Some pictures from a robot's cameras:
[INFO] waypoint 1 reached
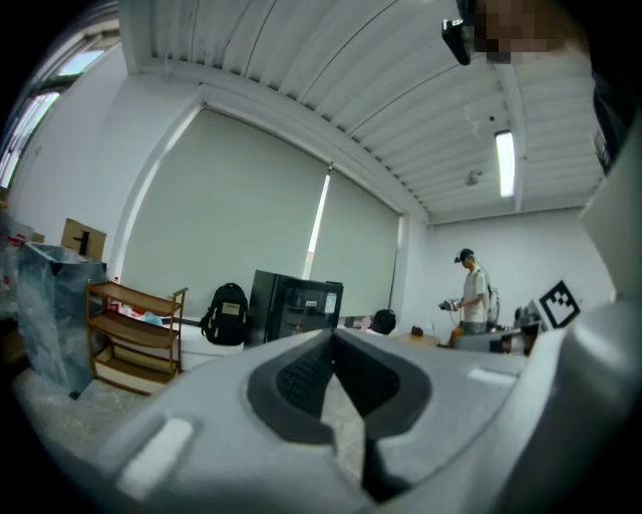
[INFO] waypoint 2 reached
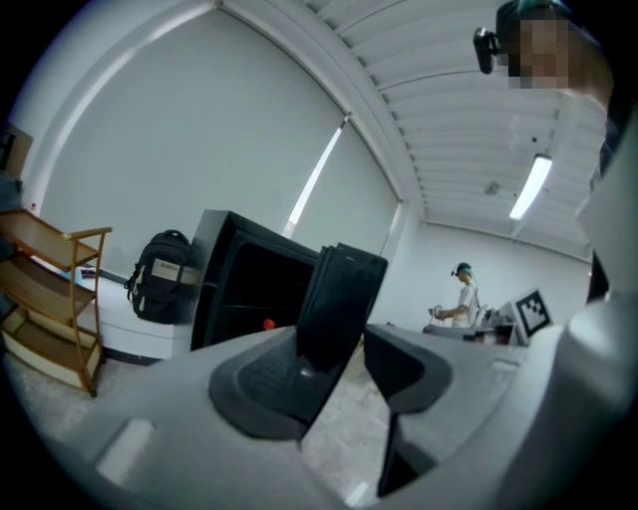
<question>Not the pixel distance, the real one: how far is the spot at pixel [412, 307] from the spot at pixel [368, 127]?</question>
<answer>It's about 10.2 ft.</answer>
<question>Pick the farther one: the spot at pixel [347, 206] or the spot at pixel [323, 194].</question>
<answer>The spot at pixel [347, 206], I'd say.</answer>
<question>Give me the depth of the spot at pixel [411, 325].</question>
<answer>8.5 ft or so.</answer>
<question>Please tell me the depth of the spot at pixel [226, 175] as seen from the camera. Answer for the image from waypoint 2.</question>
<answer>2.6 ft, roughly.</answer>
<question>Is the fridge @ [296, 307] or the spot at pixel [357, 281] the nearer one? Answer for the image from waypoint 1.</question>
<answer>Looks like the fridge @ [296, 307].</answer>
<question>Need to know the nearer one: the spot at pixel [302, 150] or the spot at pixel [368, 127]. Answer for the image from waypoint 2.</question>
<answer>That would be the spot at pixel [302, 150].</answer>
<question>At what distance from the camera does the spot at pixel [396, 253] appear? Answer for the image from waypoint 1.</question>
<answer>Depth: 8.6 ft.</answer>
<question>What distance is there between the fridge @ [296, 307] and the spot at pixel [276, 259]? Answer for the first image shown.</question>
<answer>It comes to 3.0 ft.</answer>
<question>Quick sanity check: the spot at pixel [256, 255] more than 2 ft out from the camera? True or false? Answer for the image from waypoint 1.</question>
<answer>True</answer>
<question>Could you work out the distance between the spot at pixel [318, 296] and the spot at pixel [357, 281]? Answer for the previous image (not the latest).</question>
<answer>4.6 ft or so.</answer>
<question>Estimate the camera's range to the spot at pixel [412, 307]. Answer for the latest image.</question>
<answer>About 8.8 ft from the camera.</answer>
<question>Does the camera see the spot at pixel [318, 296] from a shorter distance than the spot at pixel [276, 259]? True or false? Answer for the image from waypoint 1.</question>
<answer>True</answer>
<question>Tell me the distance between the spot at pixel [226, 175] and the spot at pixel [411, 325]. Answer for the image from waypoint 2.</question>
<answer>Somewhere around 11.6 ft.</answer>
